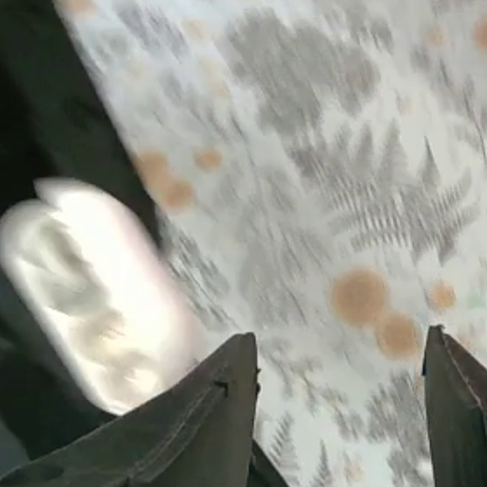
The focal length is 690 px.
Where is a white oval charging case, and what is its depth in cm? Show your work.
Pixel: (159, 322)
Opposite edges: (41, 324), (157, 250)
Span in the image = √((157 − 41)² + (324 − 250)²) = 138 px
Real span ≈ 3.9 cm
Distance = focal length × real span / span in the image = 690 × 3.9 / 138 = 19.5 cm
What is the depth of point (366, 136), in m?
0.52
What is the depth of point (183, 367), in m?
0.18
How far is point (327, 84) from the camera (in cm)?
55.1
